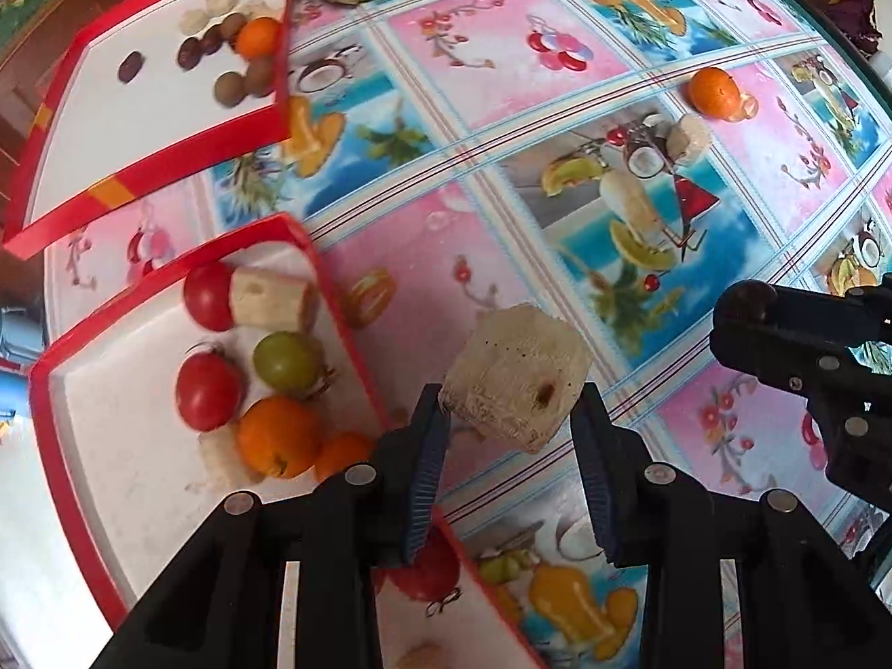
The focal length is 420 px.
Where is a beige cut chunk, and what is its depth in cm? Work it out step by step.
Location: (516, 379)
Edge pixels: (482, 434), (555, 318)
Apparent size = sqrt((555 - 482)**2 + (434 - 318)**2) = 137 px
Real size ~ 3.6 cm
Depth = focal length * real size / apparent size = 420 * 3.6 / 137 = 11.0 cm
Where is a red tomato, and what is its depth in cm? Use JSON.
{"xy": [207, 286], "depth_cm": 14.8}
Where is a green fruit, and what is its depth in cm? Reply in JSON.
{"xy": [290, 363], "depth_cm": 15.2}
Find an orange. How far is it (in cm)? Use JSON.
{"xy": [278, 437], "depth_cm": 13.3}
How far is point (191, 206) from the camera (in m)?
0.191
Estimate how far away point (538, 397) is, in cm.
9.9
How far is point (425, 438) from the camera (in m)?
0.089
